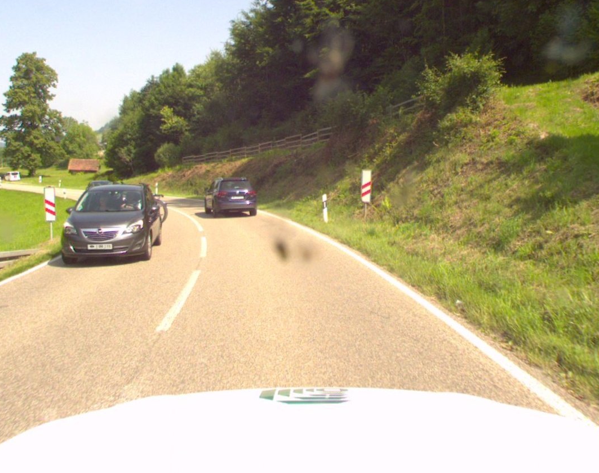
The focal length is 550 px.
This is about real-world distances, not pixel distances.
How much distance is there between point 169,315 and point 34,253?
7.54 metres

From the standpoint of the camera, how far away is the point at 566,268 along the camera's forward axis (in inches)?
247

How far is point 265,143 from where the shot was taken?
1720 inches

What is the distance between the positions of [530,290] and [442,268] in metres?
2.11

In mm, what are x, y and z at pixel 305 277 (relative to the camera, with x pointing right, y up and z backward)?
(79, -628, -8817)

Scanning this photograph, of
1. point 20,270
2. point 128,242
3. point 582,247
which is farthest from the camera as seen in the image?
point 128,242

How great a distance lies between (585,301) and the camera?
517 centimetres

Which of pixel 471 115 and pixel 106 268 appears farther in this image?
pixel 471 115

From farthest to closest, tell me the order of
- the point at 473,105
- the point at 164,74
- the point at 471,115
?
the point at 164,74, the point at 473,105, the point at 471,115

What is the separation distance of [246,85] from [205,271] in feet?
173

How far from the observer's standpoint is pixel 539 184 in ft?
29.2

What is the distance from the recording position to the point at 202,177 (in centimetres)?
5005

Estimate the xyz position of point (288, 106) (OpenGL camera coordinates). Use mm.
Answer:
(-1165, 12466, -51986)

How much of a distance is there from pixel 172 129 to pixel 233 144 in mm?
17626

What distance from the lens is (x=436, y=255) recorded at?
29.6 ft

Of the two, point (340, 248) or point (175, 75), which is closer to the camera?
point (340, 248)

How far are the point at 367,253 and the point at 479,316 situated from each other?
5.38 m

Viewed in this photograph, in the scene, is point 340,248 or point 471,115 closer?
point 340,248

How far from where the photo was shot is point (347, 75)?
42131 mm

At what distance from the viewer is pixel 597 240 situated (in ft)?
20.9

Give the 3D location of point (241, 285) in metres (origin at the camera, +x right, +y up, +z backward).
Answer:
(-0.88, -0.70, -8.25)

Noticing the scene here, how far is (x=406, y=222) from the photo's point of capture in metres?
12.9

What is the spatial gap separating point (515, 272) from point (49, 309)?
5.86m
